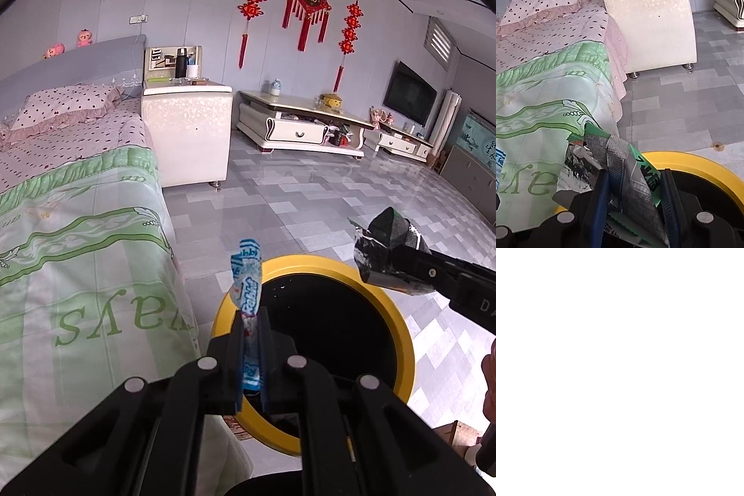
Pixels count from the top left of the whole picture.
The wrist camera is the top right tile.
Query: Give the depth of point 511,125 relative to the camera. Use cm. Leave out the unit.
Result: 50.6
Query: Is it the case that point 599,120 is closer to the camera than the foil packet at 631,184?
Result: No
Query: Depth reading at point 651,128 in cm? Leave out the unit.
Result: 103.6
